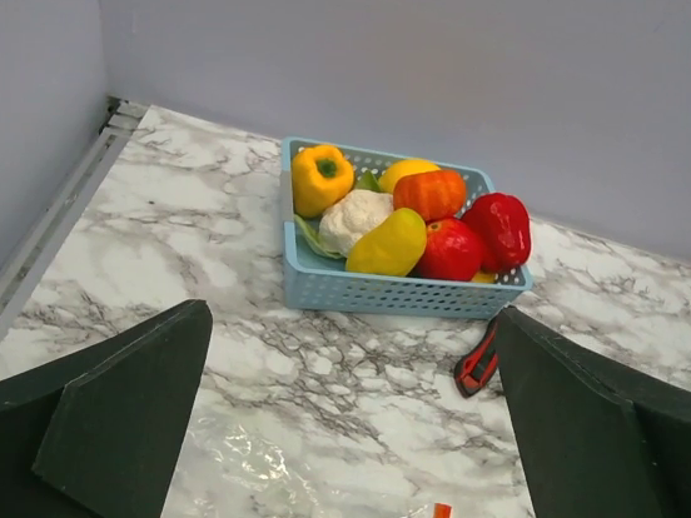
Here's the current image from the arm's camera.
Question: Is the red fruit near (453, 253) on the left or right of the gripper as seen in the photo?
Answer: right

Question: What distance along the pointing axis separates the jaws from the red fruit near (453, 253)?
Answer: 270 millimetres

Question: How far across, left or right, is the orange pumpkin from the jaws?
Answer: 81 millimetres right

